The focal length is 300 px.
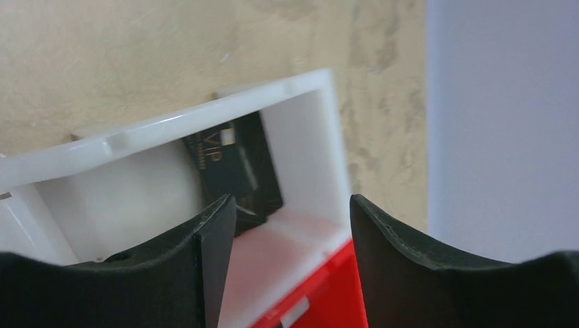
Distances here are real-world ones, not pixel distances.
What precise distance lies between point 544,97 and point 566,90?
0.068 feet

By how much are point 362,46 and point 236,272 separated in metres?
0.27

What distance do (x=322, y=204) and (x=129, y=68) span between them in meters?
0.15

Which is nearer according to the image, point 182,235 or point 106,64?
point 182,235

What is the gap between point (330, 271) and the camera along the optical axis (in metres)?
0.20

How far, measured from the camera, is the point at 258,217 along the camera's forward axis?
9.48 inches

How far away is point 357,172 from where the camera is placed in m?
0.34

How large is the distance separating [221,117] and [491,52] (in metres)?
0.42

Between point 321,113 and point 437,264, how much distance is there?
0.14 metres

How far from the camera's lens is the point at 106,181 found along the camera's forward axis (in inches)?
7.09

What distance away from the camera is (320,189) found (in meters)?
0.21

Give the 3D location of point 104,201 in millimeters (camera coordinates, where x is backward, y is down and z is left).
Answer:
(-180, 23, 111)

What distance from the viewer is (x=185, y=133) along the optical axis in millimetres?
129

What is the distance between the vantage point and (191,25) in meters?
0.20

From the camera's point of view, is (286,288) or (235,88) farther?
(235,88)

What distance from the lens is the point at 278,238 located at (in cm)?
21.7

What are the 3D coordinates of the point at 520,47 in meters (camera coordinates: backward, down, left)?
(-0.373, -0.148, -0.293)

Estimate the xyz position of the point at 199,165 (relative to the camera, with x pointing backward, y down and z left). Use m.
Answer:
(-0.206, 0.001, 0.061)

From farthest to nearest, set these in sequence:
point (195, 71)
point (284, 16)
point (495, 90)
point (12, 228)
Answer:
point (495, 90) > point (284, 16) > point (195, 71) > point (12, 228)

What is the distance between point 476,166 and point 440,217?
4.40 inches

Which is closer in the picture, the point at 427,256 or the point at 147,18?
the point at 427,256

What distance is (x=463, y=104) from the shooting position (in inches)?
17.33

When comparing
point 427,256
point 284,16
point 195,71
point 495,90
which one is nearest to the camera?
point 427,256
